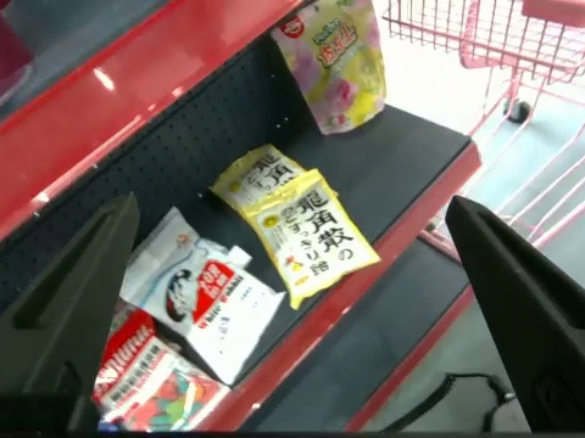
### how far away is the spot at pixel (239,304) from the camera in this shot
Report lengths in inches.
21.1 in

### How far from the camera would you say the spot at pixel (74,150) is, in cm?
20.0 cm

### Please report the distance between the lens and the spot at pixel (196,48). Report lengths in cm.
22.3 cm

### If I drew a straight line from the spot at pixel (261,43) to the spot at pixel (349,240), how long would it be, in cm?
33.7 cm

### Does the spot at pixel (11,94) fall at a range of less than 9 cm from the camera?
no

